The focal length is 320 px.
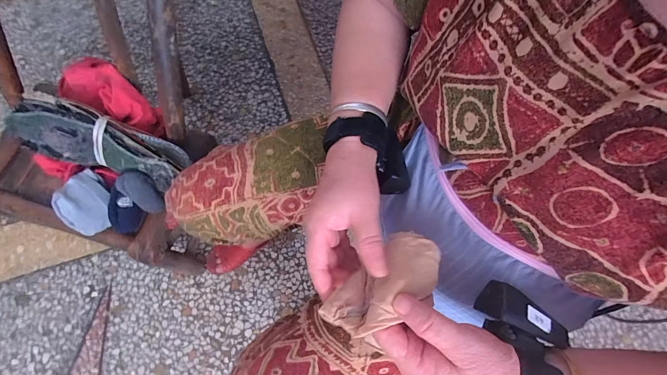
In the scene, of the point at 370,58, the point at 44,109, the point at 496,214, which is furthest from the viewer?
the point at 44,109

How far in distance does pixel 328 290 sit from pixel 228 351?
0.642m

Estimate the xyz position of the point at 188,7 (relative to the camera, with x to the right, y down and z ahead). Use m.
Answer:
(-0.492, -0.612, 1.094)

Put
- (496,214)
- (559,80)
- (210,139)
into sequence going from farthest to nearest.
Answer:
(210,139) → (496,214) → (559,80)

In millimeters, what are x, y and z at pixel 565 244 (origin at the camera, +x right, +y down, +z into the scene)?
(173, 43, 241)

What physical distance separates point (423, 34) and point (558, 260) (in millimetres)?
224

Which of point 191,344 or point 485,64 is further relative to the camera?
point 191,344

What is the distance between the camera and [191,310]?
0.796 m

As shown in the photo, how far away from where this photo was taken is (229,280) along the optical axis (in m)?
0.823

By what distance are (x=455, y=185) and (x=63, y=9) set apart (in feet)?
4.522

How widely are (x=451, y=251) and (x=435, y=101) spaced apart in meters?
0.144

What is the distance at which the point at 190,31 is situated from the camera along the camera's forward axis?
3.469 ft

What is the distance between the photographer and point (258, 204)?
0.405 meters

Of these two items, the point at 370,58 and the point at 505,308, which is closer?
the point at 505,308

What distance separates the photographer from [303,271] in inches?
32.77

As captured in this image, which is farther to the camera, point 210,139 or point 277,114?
point 277,114

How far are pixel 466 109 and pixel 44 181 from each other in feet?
2.470

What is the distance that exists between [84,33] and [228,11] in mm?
458

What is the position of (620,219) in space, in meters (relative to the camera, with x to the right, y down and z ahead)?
(0.192, 0.022, 0.216)

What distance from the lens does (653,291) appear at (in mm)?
222

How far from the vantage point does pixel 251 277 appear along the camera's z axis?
0.826 m

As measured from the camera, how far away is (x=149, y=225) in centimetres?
56.3

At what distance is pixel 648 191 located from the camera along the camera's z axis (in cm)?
20.1
